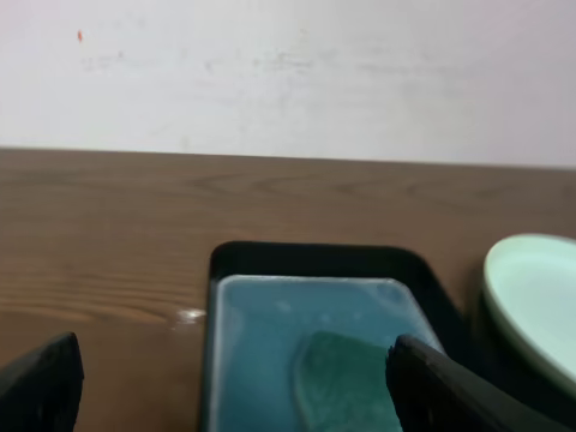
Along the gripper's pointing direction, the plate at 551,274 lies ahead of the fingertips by 22.9 centimeters.
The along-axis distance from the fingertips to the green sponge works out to 9.8 centimeters.
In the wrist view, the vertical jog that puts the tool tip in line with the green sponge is 12.9 centimeters down.
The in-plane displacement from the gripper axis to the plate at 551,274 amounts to 29.4 centimeters right and 13.4 centimeters down.
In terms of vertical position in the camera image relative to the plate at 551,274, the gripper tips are further down.
